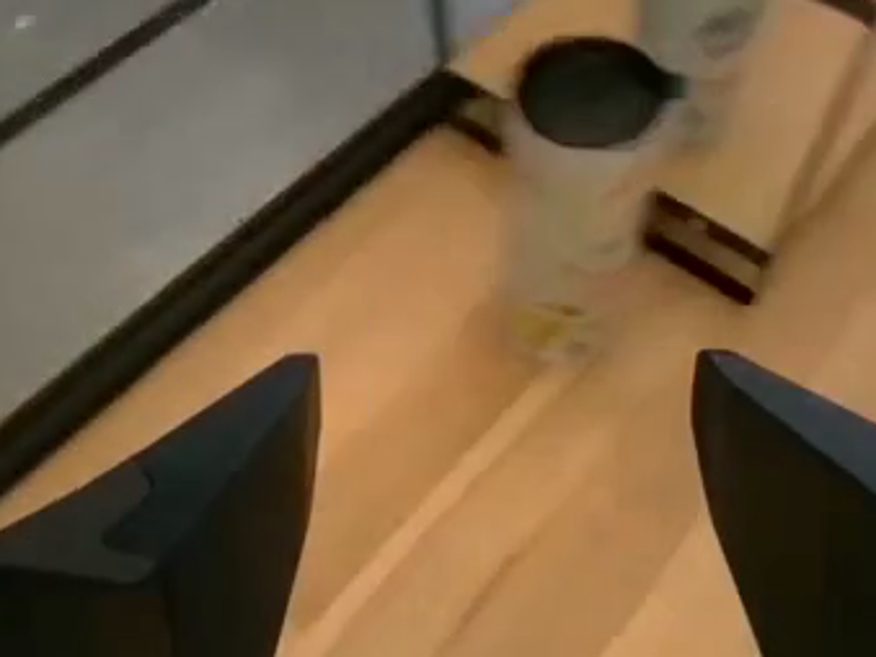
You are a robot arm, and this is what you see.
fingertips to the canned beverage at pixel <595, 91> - 5.0 cm to the right, then 0.6 cm up, then 18.9 cm forward
